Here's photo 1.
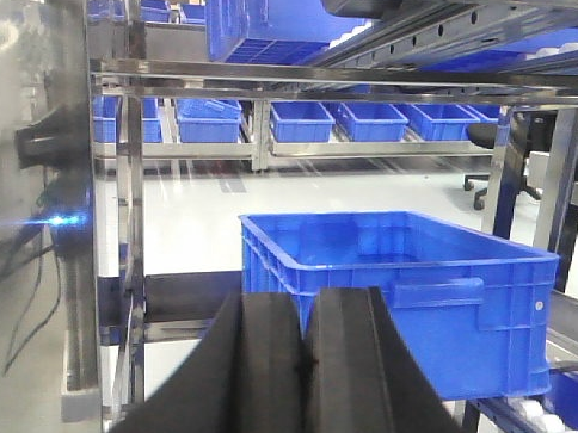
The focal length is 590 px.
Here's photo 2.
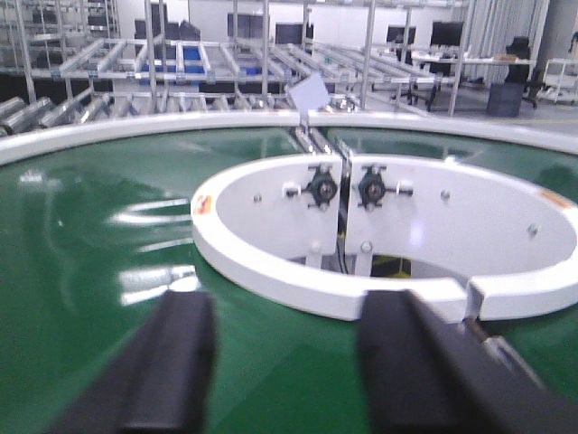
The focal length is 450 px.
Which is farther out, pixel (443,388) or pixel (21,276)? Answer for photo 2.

I'd go with pixel (21,276).

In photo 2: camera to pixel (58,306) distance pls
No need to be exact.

I'd estimate 0.51 meters.

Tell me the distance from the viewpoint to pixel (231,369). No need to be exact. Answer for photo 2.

Somewhere near 0.43 meters.

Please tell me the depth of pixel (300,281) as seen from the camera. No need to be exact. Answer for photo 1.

0.61 meters from the camera.

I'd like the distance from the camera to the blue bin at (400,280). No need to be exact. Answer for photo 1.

Looks like 0.62 meters.

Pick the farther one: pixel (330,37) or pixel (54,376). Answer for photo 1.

Pixel (330,37), it's more distant.

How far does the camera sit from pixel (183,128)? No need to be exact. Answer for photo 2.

Around 1.33 meters.

